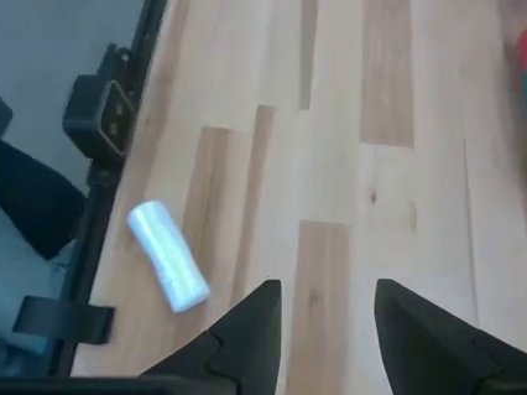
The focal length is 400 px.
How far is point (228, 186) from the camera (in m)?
0.311
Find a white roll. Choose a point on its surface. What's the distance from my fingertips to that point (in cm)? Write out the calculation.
Where the fingertips would meet: at (329, 293), depth ≈ 10.9 cm
White roll: at (168, 253), depth ≈ 26.9 cm
Ahead = object depth − fingertip depth = 26.9 − 10.9 = 16.0 cm
Right of the fingertips ≈ -9.2 cm
Down from the fingertips ≈ 0.0 cm
Straight-line distance = √(ahead² + right² + down²) = √(16.0² + (-9.2)² + 0.0²) = 18.5 cm
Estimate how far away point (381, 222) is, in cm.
30.7
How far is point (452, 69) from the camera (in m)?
0.364
